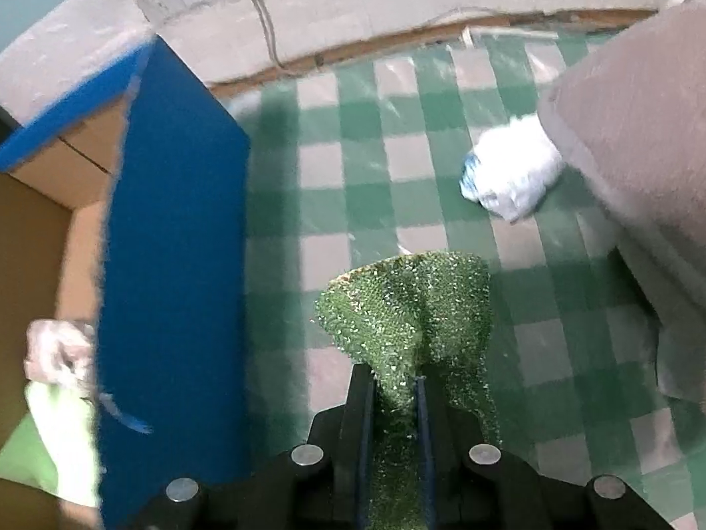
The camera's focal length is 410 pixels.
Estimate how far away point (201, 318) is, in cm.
18.2
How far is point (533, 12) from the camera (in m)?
0.759
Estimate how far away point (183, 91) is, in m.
0.187
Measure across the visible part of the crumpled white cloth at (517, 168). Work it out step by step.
Real size ≈ 5.2 cm
Edges: (478, 138), (547, 192)
Size in pixels = √((547 - 478)² + (192 - 138)²) = 88 px
